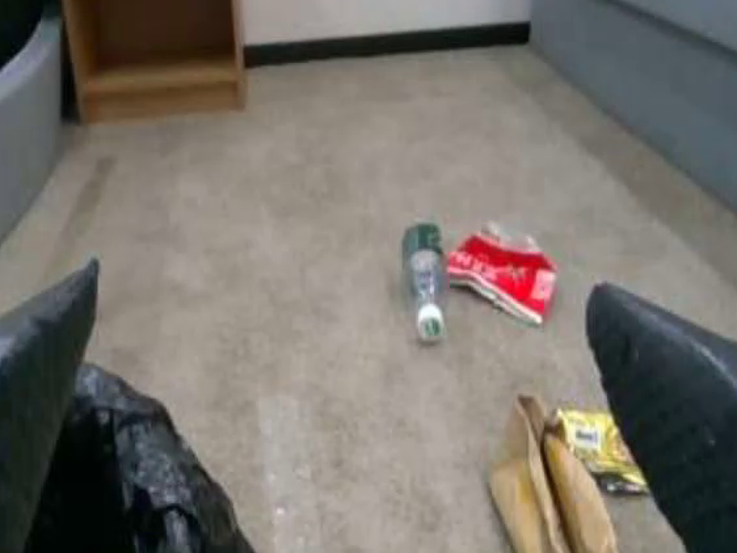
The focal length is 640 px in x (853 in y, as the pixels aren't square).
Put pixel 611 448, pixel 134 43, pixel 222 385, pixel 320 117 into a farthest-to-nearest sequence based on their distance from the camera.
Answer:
1. pixel 134 43
2. pixel 320 117
3. pixel 222 385
4. pixel 611 448

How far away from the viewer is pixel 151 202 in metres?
1.14

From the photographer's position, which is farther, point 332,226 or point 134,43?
point 134,43

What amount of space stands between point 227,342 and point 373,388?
0.20 metres

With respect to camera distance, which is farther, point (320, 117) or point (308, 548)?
point (320, 117)

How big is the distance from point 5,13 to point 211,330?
771 millimetres

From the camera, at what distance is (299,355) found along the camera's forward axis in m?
0.81

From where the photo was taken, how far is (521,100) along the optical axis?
1.56 metres

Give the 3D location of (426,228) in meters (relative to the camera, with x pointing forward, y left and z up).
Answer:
(0.913, -0.079, 0.050)

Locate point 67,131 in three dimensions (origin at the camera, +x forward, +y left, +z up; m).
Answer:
(1.433, 0.704, 0.256)

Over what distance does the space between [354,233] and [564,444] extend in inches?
20.25

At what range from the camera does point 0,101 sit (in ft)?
3.27

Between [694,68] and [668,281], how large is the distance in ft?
1.19

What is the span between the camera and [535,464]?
1.971 ft

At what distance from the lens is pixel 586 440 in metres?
0.68

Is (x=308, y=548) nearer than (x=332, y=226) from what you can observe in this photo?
Yes

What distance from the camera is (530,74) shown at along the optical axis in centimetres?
172.1

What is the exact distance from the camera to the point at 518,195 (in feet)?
3.82

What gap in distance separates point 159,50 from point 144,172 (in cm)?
57.2

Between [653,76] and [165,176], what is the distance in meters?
0.94

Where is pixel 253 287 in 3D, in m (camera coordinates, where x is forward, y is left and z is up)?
(0.928, 0.169, -0.012)

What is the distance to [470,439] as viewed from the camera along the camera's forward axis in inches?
27.72

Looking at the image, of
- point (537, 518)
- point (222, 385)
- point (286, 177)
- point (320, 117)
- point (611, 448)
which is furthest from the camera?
point (320, 117)
